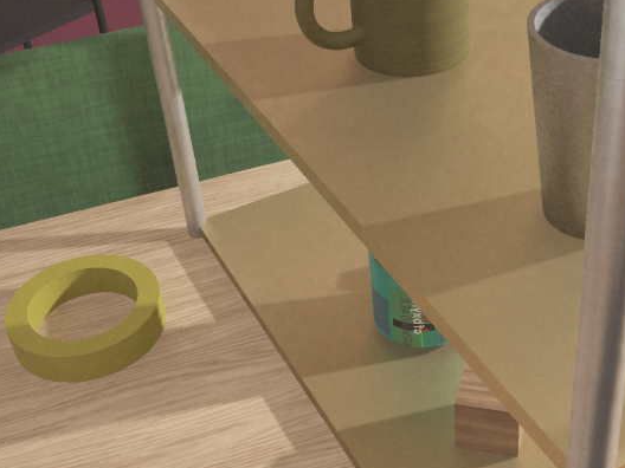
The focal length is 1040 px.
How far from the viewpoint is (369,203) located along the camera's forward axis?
48.5 cm

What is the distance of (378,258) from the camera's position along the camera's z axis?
1.530ft

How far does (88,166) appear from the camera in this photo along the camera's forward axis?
3.050 feet

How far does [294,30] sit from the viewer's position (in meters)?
0.630

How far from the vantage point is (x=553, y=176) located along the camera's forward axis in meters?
0.438

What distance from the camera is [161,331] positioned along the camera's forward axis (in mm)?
741

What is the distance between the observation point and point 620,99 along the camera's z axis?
0.248 m

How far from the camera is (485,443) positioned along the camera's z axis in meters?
0.611
